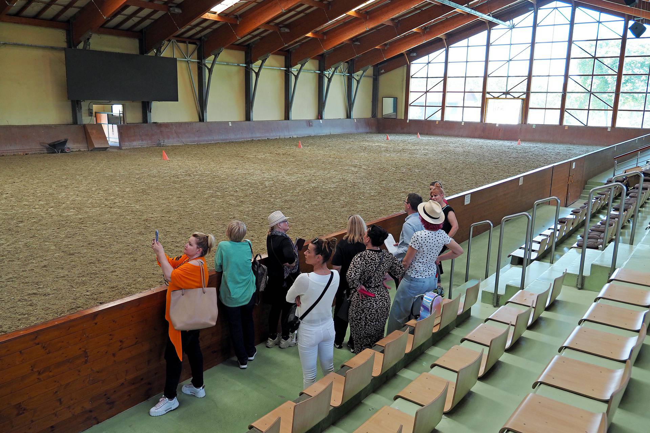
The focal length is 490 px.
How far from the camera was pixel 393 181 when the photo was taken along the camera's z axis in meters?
10.3

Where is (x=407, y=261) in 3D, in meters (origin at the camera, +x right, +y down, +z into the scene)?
(0.68, 0.37, 4.02)

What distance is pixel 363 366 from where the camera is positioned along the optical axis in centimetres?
307

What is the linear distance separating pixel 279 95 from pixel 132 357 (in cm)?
1945

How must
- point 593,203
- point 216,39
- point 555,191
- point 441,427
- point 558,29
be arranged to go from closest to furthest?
point 441,427 < point 593,203 < point 555,191 < point 216,39 < point 558,29

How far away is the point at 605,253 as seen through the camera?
17.0ft

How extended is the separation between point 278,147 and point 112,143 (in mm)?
5232

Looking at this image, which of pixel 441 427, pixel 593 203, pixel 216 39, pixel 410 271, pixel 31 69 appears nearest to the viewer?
pixel 441 427

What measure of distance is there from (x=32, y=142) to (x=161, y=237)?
9.93 meters

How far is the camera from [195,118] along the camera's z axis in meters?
18.6

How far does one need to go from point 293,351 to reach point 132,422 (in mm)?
1518

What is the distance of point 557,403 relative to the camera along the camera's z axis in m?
2.53

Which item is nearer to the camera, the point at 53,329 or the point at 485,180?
the point at 53,329

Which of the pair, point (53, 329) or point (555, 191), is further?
point (555, 191)

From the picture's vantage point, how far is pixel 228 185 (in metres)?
9.37

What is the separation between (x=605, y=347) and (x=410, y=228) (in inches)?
76.7

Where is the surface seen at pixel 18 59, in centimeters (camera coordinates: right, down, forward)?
(-856, -438, 1359)

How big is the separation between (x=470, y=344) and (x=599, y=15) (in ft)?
71.9

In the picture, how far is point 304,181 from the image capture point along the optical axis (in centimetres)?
1006

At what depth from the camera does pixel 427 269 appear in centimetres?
407

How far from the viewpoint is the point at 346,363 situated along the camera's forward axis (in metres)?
3.43

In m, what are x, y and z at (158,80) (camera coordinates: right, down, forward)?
(-5.59, -4.56, 16.34)

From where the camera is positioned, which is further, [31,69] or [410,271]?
[31,69]
